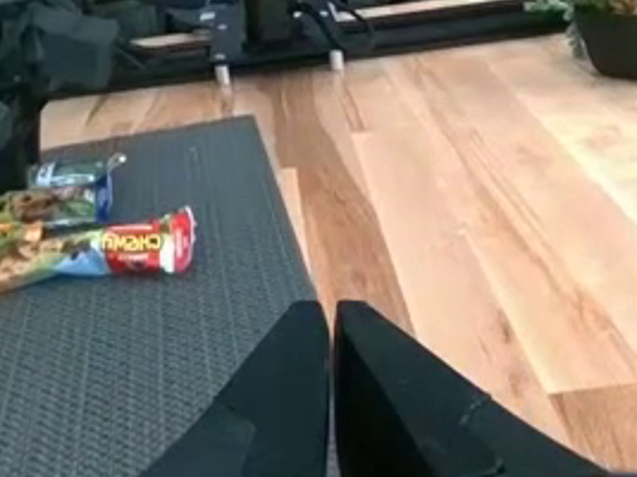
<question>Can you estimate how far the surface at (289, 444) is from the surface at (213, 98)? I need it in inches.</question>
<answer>~25.6 inches</answer>
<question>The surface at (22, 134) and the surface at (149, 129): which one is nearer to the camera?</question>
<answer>The surface at (22, 134), it seems.</answer>
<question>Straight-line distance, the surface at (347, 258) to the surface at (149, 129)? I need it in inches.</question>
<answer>Best guess: 10.8 inches.</answer>
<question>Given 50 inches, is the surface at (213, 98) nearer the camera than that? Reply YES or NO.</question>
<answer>YES.</answer>
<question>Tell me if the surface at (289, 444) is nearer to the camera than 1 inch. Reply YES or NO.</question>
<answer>NO.</answer>
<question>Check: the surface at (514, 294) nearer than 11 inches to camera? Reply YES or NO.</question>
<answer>NO.</answer>
